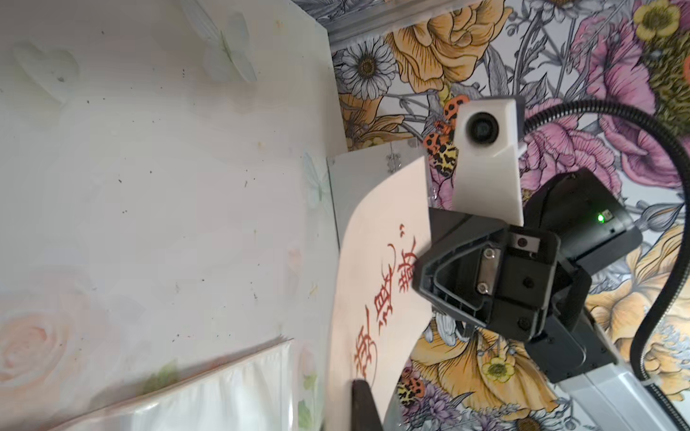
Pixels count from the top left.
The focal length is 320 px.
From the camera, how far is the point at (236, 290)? 33.0 centimeters
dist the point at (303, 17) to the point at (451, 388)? 80.2 centimeters
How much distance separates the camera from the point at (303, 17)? 55.4 centimeters
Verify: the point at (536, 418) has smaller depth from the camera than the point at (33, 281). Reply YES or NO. NO
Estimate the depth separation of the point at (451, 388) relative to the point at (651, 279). 18.8 centimeters
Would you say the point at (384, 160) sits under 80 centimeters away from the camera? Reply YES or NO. YES
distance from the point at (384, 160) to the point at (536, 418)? 64.8 centimeters
